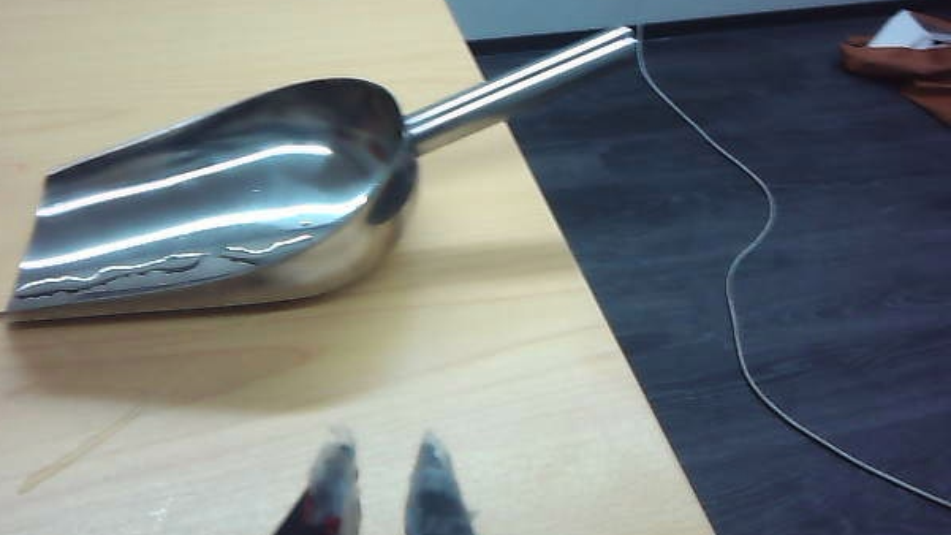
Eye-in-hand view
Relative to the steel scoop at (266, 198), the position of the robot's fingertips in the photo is lower.
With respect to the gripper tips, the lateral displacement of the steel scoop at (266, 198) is 7.6 centimetres left.
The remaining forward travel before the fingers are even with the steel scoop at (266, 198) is 19.6 centimetres.
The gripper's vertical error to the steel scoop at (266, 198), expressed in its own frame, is 8.9 centimetres down.
